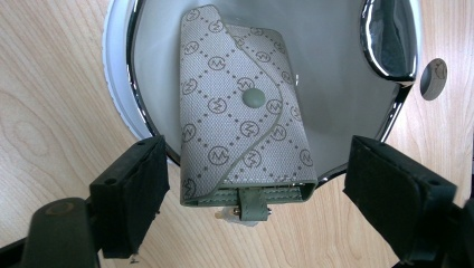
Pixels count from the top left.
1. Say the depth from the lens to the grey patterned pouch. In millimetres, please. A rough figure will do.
104 millimetres
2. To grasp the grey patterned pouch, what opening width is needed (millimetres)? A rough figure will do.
58 millimetres
